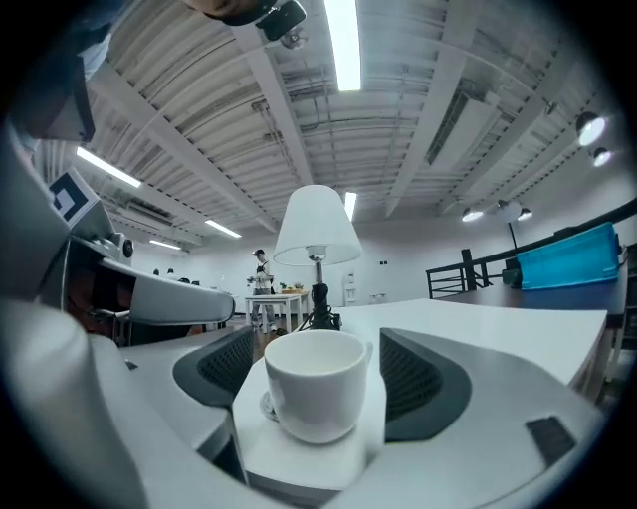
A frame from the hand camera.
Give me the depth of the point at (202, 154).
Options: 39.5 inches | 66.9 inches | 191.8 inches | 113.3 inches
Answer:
66.9 inches
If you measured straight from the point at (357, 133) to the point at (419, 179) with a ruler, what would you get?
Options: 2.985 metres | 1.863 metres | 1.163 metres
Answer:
1.863 metres
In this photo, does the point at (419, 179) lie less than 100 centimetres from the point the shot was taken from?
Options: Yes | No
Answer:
No
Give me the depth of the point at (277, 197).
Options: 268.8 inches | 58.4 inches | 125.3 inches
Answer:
125.3 inches
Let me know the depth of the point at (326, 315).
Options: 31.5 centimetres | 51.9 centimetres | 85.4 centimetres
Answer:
31.5 centimetres
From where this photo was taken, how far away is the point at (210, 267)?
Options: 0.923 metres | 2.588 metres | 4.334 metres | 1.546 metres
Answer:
4.334 metres
